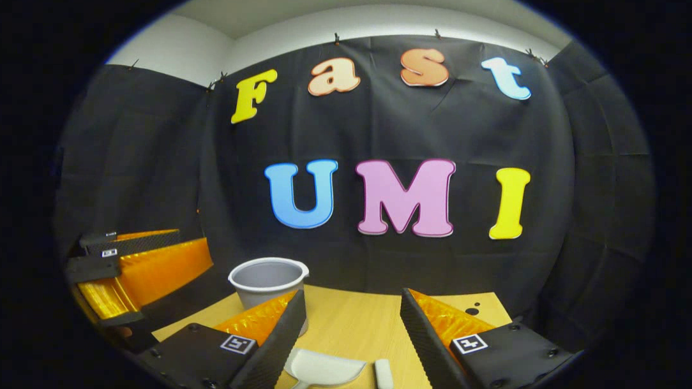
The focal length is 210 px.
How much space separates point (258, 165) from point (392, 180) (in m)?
0.397

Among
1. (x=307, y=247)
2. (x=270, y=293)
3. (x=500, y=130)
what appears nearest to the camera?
(x=270, y=293)

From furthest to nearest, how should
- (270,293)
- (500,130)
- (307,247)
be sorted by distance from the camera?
(307,247) → (500,130) → (270,293)

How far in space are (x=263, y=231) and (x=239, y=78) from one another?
66.5 centimetres

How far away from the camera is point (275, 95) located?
554 millimetres

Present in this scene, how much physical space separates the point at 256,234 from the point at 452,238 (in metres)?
0.573

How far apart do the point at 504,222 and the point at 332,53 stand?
76.1 cm

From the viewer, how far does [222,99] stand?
2.003ft

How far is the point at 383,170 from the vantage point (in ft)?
1.568

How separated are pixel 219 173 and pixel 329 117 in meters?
0.445

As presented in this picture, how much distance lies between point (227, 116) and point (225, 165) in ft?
0.691

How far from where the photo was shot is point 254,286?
390 mm

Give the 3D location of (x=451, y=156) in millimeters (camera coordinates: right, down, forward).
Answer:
(251, -107, 437)

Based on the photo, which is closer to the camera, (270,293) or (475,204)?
(270,293)

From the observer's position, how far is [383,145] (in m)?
0.474

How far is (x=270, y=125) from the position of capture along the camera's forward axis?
1.852ft

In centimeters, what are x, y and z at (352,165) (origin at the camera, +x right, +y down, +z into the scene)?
(1.6, -8.2, 50.2)

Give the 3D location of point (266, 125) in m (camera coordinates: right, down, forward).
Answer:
(-0.245, -0.244, 0.567)

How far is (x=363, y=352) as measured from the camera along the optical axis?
256 millimetres

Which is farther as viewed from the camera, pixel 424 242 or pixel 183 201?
pixel 183 201

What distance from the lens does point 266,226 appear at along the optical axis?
58.6 cm

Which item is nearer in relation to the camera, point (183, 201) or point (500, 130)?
point (500, 130)

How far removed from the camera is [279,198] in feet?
1.866
